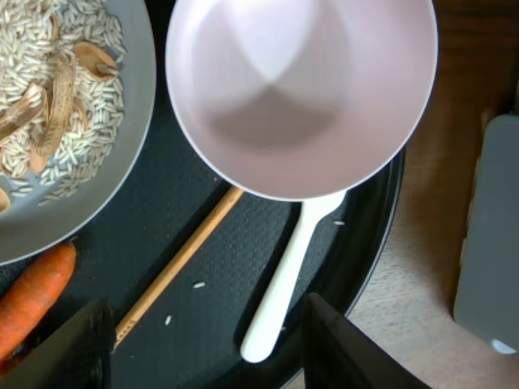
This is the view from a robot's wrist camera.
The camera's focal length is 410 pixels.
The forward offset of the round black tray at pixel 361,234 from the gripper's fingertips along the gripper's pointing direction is 142mm.
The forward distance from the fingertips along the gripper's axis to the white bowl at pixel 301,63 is 153mm.
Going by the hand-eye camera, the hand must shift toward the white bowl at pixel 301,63 up.
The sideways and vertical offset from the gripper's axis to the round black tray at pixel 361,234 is 95mm to the right and 76mm down.
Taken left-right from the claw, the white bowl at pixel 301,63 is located 49mm to the right.
